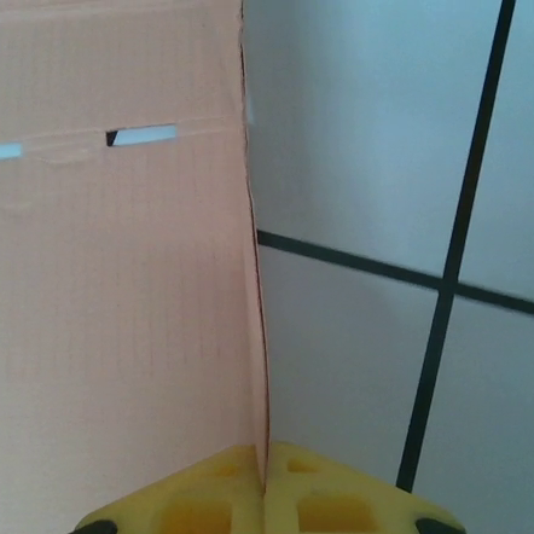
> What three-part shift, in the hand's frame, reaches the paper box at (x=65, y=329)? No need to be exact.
That's 0.05 m to the left, 0.01 m up and 0.04 m forward.
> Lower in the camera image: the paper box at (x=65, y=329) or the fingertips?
The fingertips are lower in the camera image.
